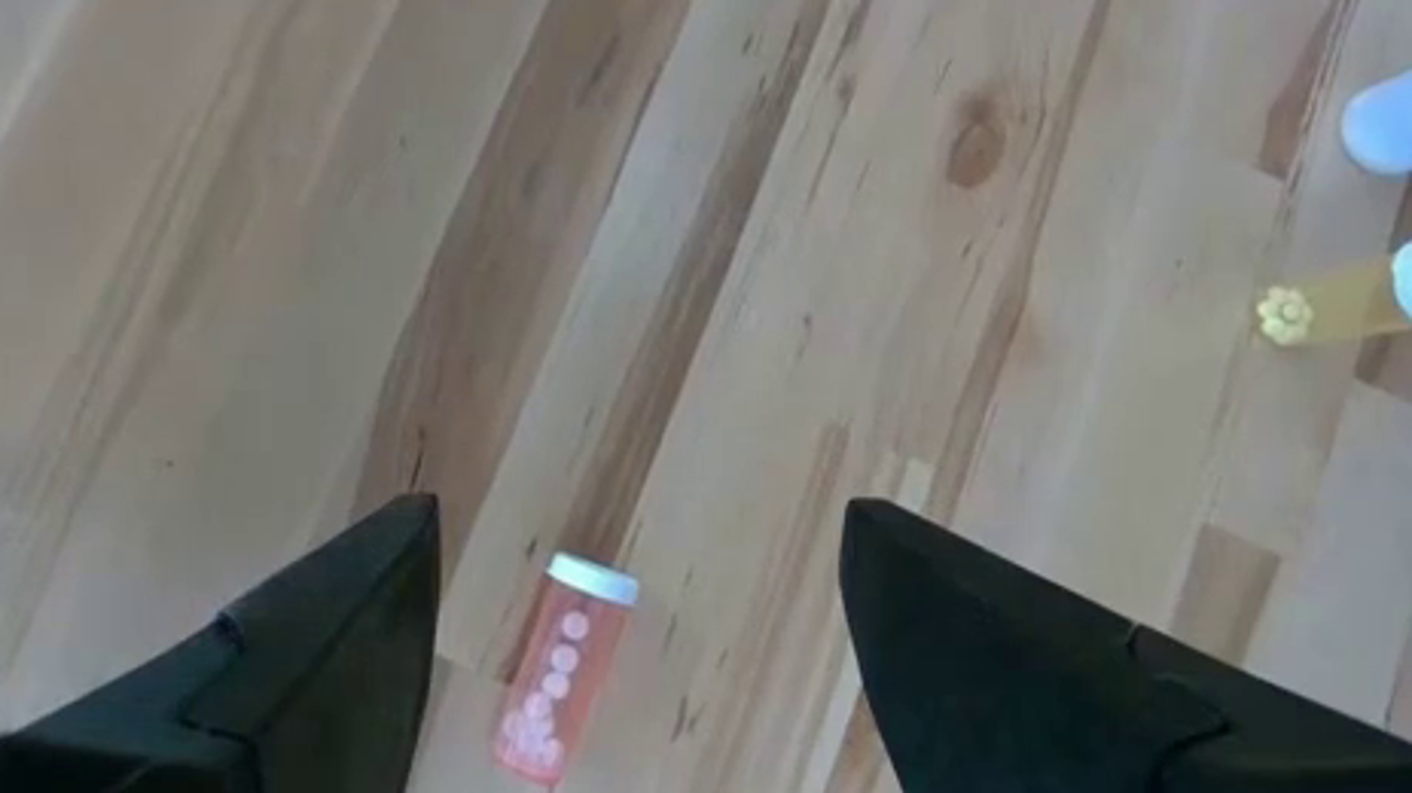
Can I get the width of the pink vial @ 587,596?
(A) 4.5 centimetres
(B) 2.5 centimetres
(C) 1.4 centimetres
B
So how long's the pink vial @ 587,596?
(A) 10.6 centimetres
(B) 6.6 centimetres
B
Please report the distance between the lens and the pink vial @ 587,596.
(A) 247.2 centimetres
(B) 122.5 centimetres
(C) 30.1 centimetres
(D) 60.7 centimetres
C
